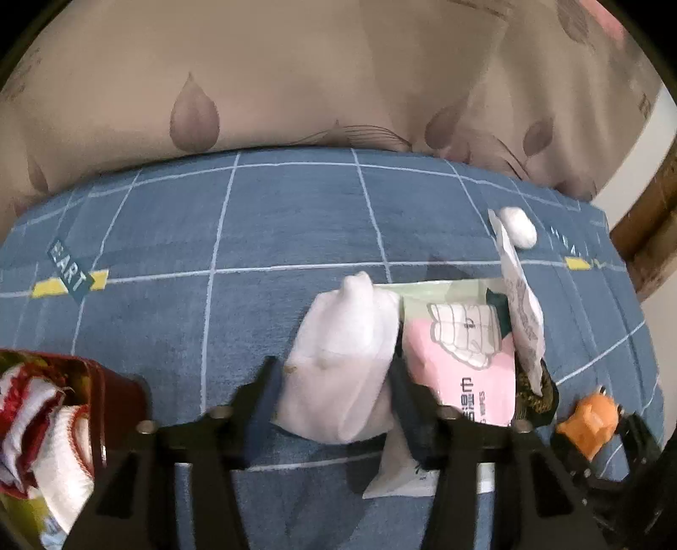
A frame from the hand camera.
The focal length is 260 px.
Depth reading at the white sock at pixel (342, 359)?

approximately 0.109 m

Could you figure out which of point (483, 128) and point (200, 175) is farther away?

point (483, 128)

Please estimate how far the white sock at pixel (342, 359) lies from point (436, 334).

approximately 0.049 m

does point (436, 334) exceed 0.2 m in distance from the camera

no

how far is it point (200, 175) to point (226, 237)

approximately 0.095 m

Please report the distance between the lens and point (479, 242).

approximately 0.214 m

